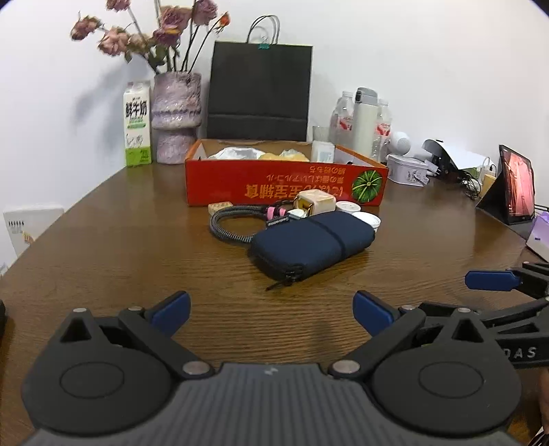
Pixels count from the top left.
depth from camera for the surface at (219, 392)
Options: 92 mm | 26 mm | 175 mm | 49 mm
49 mm
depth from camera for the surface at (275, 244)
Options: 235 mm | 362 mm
235 mm
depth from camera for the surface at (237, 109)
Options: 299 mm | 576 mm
576 mm
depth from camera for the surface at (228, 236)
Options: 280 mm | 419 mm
280 mm
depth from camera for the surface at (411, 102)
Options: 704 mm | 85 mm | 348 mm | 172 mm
704 mm
